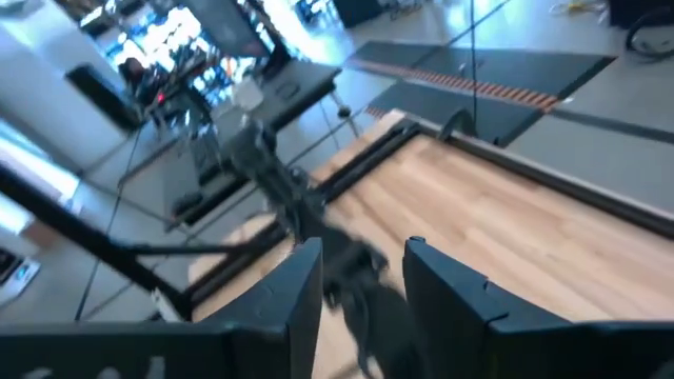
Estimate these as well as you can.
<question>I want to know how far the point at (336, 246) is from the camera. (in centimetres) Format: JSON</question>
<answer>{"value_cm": 41.0}</answer>
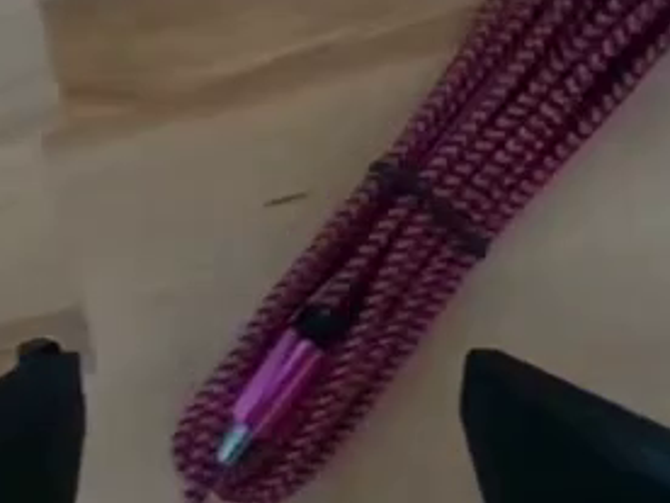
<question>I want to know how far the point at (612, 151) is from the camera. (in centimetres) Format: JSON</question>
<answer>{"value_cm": 13.3}</answer>
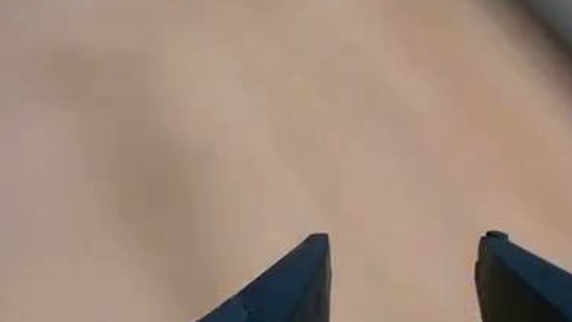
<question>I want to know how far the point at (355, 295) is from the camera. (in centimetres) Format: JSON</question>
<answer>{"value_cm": 27.1}</answer>
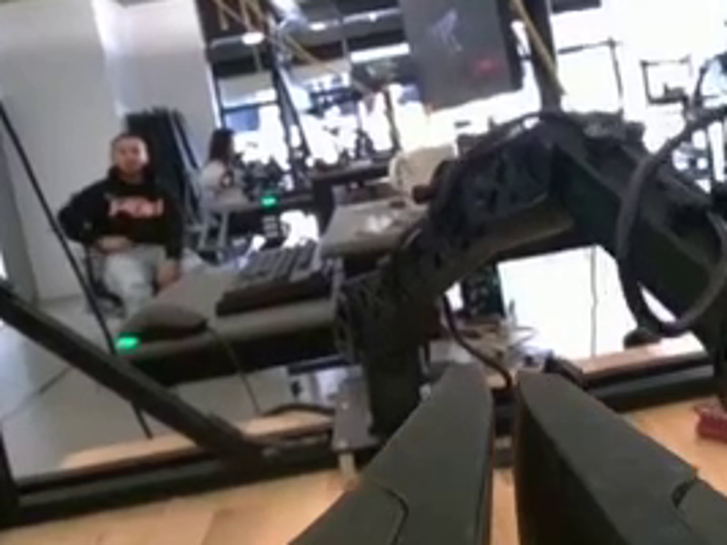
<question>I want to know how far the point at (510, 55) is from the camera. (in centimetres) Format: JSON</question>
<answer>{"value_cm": 105.2}</answer>
